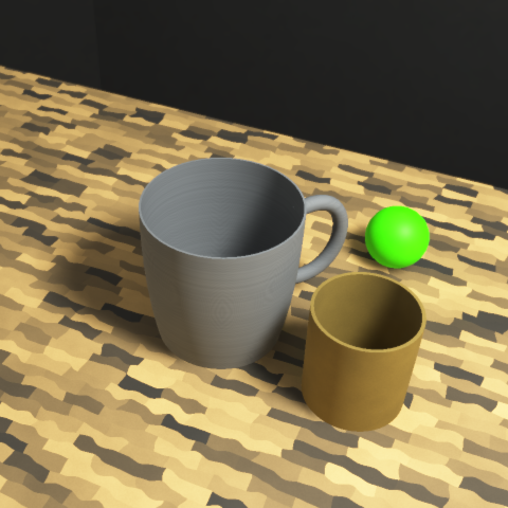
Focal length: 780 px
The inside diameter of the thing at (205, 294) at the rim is 96 millimeters.
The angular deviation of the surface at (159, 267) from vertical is 1°.
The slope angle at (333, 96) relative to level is 90°.
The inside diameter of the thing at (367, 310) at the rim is 59 millimeters.
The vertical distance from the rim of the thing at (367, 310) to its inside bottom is 65 millimeters.
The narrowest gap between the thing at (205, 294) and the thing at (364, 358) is 18 millimeters.
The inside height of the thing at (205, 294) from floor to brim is 93 millimeters.
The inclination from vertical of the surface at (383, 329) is 1°.
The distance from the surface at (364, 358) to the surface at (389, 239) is 145 millimeters.
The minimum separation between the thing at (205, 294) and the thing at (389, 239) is 36 millimeters.
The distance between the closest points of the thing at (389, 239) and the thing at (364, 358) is 76 millimeters.
